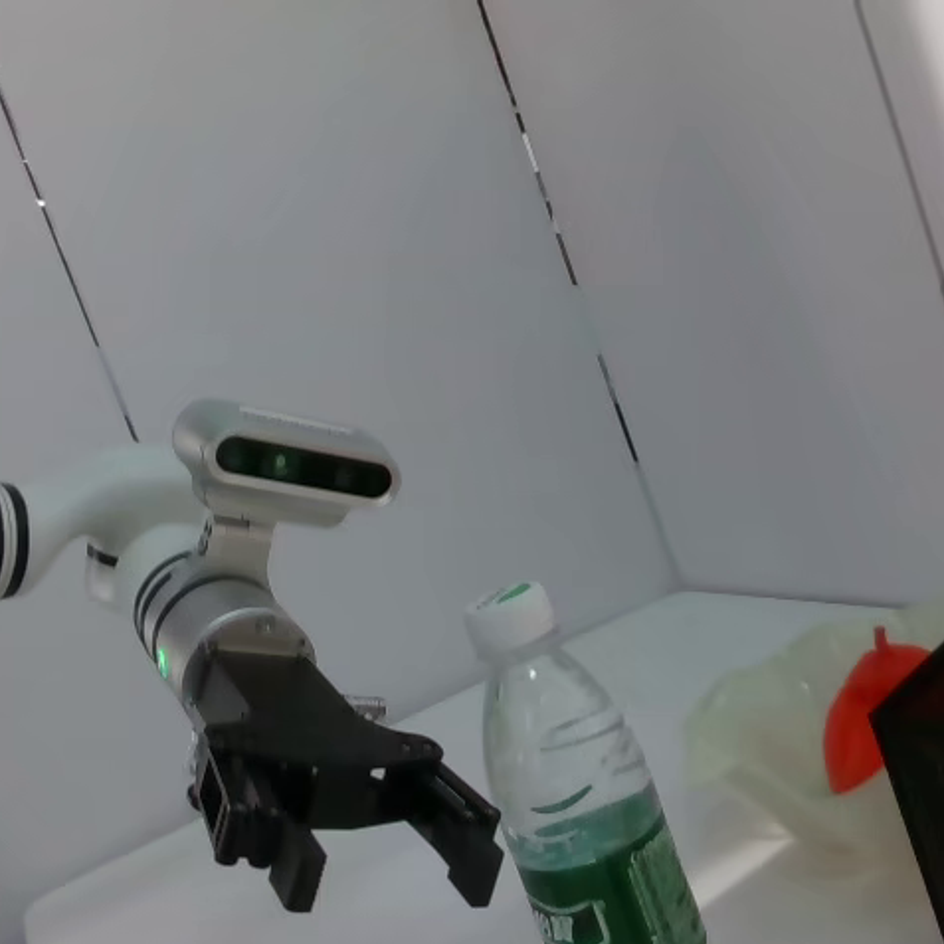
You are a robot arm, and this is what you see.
Query: How far into the scene is the bottle at (570, 780), counting from the camera? Use a full sentence.
Result: In this image, the depth of the bottle at (570, 780) is roughly 43 cm.
Query: Edge to edge, how wide is the white cap at (505, 622)? Use a full sentence.
Result: The true width of the white cap at (505, 622) is 2 cm.
Query: How long is the white cap at (505, 622) in actual size? Use a full sentence.
Result: In real life, the white cap at (505, 622) is about 3 cm long.
Query: How much distance separates the camera from the white cap at (505, 622)? Use a full sentence.
Result: The picture puts the white cap at (505, 622) at a depth of 44 cm.
